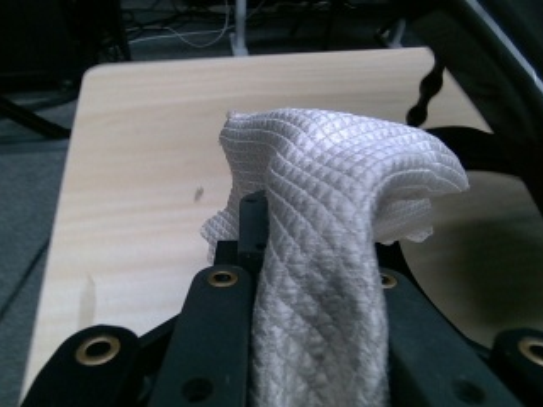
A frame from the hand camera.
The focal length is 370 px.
Question: Tell me the distance between the spot at 173,239 and the white cloth at 331,212. Use centimeters. Answer in JSON.
Answer: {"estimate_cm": 21.4}

Question: how far apart the spot at 431,329 and the spot at 104,148
Use centimeters. Answer in JSON.
Answer: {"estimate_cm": 32.6}

Question: What's the distance from my viewpoint to the white cloth at 331,212 in centimeters? Answer in JSON.
Answer: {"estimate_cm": 7.4}

Question: I'm wondering how far the spot at 481,309 is from the spot at 94,302. Use centimeters. Answer in JSON.
Answer: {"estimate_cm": 25.7}

Question: Work out how far the spot at 431,329 is from the camera's viewpoint. Use centimeters. Answer in JSON.
Answer: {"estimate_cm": 6.6}

